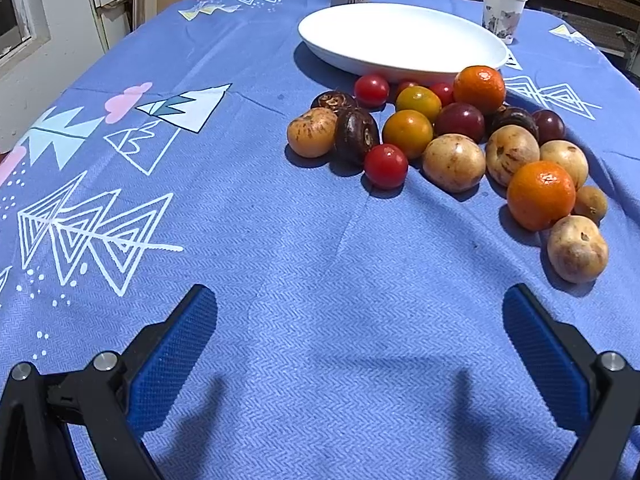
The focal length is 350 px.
For the paper cup to get to the dark maroon fruit at (356, 128), it must be dragged across the image to the left.
toward the white plate at (393, 41), the camera-relative depth direction for the dark maroon fruit at (356, 128): farther
Carrying the white plate at (393, 41) to the paper cup means a horizontal move to the right in the frame.
The depth of the paper cup relative to the dark maroon fruit at (356, 128), from the camera's perspective: farther.
Toward the dark maroon fruit at (356, 128), the paper cup must move in the image in this vertical direction: down.
The way the dark maroon fruit at (356, 128) must go, vertically in the frame, to land at the white plate at (393, 41) is up.
